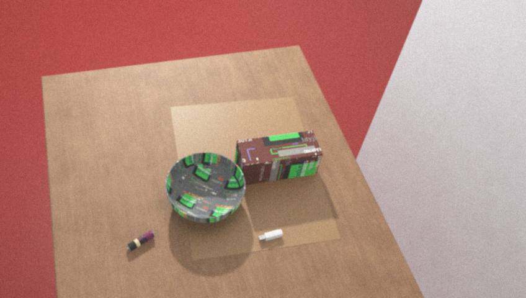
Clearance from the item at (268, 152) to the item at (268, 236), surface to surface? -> Approximately 0.115 m
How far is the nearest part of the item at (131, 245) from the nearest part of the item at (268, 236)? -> Approximately 0.190 m
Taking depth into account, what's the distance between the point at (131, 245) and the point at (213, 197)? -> Approximately 0.180 m
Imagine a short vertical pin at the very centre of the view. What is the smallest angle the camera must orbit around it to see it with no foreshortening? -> Approximately 52°
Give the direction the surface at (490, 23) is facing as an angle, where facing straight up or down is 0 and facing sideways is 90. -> Approximately 90°
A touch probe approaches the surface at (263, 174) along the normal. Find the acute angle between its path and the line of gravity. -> Approximately 90°
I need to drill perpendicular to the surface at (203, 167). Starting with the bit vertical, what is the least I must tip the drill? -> Approximately 46°
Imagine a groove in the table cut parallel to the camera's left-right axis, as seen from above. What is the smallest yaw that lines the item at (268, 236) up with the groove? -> Approximately 20°
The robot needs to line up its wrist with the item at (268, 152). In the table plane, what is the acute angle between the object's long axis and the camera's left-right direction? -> Approximately 15°
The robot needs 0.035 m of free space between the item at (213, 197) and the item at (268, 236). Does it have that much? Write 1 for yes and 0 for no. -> 1
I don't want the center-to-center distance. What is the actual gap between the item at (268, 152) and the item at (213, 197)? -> Approximately 0.004 m
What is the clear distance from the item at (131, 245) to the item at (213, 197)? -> Approximately 0.056 m
